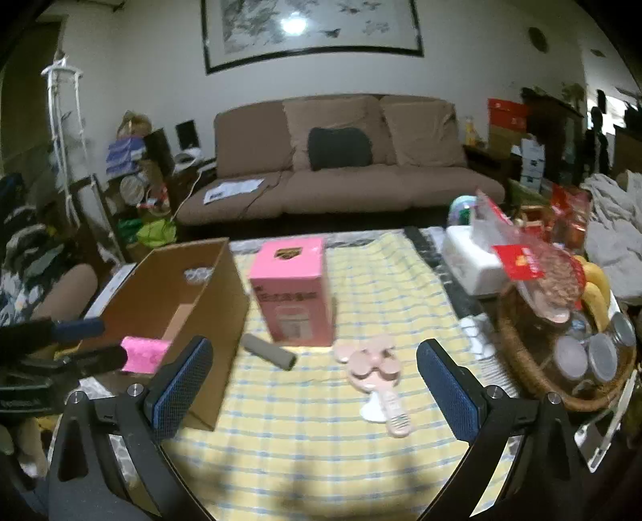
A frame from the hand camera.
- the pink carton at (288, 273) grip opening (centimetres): 10.1
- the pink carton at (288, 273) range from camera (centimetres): 31.6
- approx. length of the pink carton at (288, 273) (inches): 6.7
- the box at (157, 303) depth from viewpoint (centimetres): 42.8
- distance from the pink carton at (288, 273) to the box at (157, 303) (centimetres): 31.9
